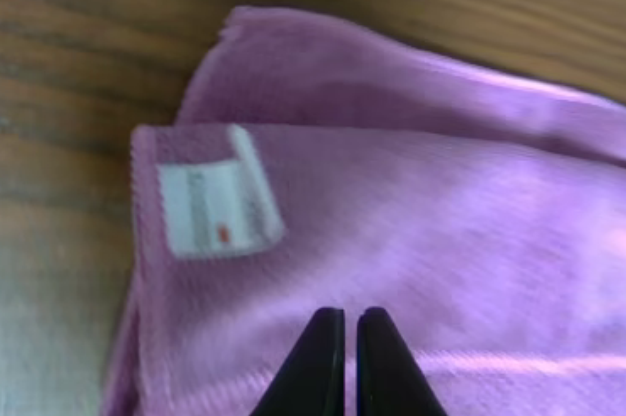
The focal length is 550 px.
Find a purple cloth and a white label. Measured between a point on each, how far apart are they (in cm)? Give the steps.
Purple cloth: pixel (604, 269), depth ≈ 19.1 cm
White label: pixel (220, 210), depth ≈ 13.6 cm
Offset across the image ≈ 12.4 cm
Depth offset = 19.1 − 13.6 = 5.5 cm
Distance = √(offset across the image² + depth offset²) = √(12.4² + 5.5²) = 13.6 cm
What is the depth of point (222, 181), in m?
0.137
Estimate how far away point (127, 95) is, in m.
0.141
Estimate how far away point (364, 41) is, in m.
0.163
